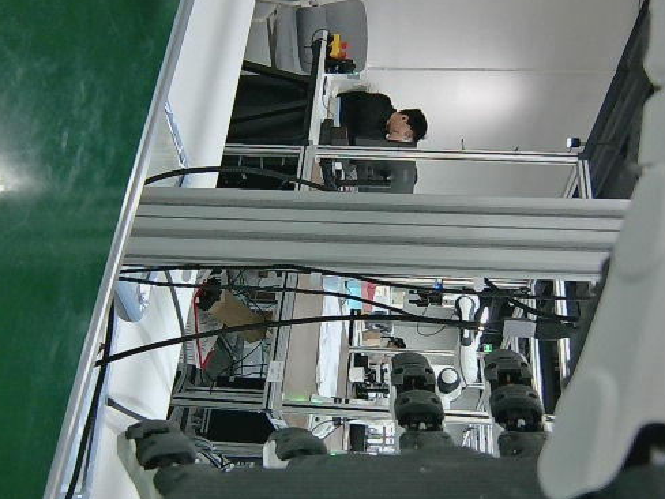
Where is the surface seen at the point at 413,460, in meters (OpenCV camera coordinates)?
(0.016, 0.040, 0.119)

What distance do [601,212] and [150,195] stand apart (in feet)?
1.182

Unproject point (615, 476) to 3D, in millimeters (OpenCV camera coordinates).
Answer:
(43, 34, 92)

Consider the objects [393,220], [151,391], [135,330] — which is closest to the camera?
[393,220]

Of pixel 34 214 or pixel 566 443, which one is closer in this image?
pixel 566 443

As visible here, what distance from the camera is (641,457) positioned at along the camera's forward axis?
90 millimetres

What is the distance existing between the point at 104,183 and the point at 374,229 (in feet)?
0.732

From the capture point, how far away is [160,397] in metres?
1.136

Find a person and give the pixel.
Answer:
(379, 124)

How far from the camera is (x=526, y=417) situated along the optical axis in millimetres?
278

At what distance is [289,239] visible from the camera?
505mm

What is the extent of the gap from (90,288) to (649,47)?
0.271 metres

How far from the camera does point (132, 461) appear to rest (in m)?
0.196

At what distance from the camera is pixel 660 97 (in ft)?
0.361

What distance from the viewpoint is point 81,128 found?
30.4 cm

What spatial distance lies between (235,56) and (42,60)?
1349mm

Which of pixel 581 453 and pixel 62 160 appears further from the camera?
pixel 62 160

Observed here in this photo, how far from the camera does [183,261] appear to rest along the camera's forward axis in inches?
20.25
